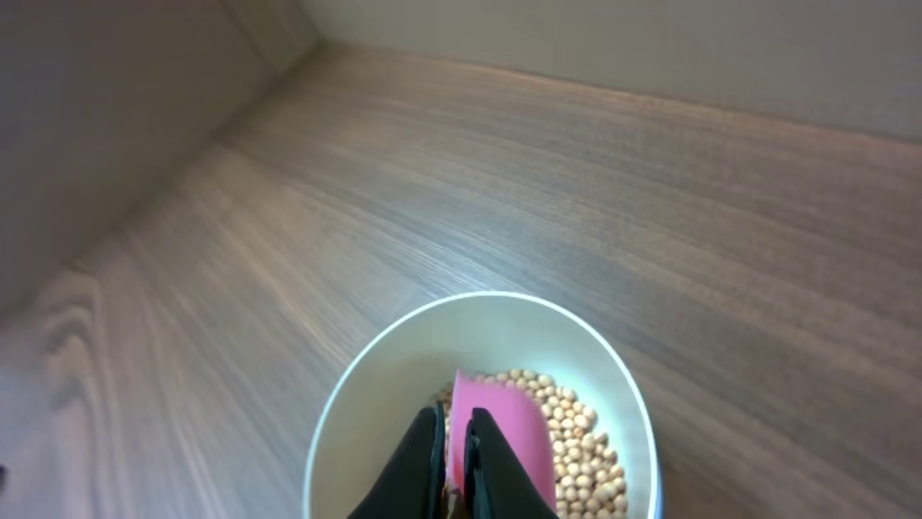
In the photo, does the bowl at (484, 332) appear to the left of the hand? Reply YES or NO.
NO.
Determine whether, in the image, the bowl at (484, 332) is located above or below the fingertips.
Above.
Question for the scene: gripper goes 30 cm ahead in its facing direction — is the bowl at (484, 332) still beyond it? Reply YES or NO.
NO.
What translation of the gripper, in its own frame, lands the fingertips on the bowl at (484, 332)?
Right 1.6 cm, down 8.2 cm, forward 16.0 cm.
